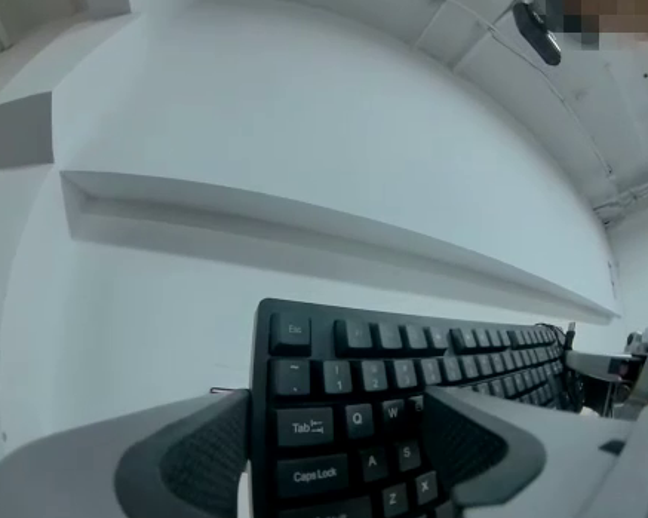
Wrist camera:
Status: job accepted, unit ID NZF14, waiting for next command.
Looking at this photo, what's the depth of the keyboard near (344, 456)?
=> around 0.081 meters
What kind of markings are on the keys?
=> The keys are marked with light-coloured letters, numbers and words.
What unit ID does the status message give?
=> NZF14
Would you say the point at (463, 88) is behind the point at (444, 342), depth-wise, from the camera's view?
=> yes
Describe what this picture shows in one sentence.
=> A gripper with dark finger pads is held around one end of a black computer keyboard, in front of a plain white wall with a long recess in it.
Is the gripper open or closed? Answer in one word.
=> Open
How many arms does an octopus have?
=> Eight arms
